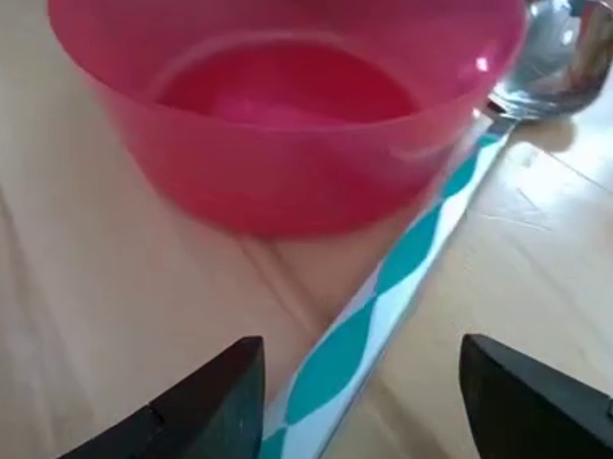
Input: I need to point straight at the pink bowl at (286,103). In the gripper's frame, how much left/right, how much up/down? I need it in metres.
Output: It's 0.023 m to the left and 0.049 m up in the gripper's frame.
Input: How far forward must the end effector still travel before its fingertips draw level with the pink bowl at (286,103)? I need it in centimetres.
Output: 8.3 cm.
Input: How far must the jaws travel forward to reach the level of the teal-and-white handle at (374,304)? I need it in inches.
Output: 0.8 in or so.
